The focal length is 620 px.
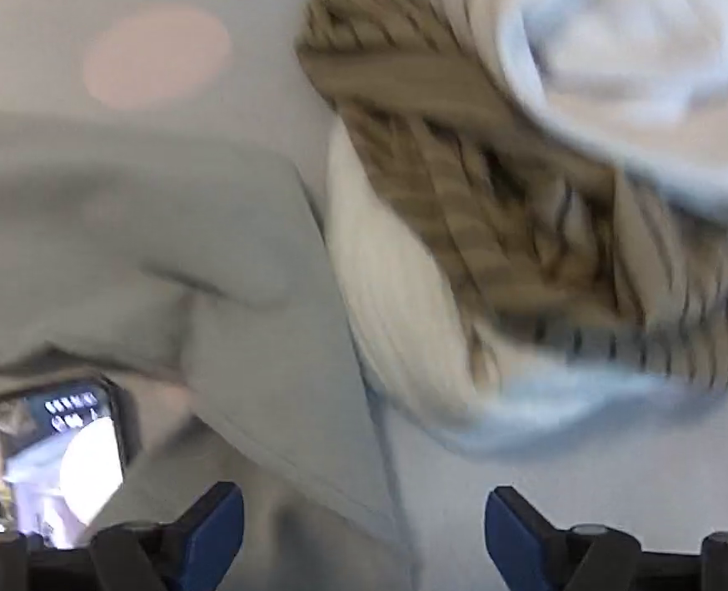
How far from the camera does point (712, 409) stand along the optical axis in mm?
222

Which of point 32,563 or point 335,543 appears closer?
point 32,563

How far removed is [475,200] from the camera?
195mm

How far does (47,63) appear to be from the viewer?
259 mm

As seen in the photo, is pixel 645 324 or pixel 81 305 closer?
pixel 645 324

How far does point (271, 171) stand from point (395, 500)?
0.13m

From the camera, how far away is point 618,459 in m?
0.21

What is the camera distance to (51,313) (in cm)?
20.8

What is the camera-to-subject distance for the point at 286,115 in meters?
0.26

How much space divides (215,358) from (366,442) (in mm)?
57

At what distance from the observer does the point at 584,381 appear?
0.621ft

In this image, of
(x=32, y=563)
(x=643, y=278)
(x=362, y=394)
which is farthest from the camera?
(x=362, y=394)

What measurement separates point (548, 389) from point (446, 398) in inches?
1.28

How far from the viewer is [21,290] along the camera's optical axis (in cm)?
21.0

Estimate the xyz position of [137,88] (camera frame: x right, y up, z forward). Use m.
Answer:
(-0.100, 0.094, 0.255)

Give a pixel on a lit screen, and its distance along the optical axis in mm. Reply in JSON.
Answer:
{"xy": [32, 455], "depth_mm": 182}

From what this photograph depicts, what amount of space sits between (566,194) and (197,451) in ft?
0.47

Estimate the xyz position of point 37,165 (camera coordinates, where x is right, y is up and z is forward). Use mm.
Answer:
(-137, 57, 233)
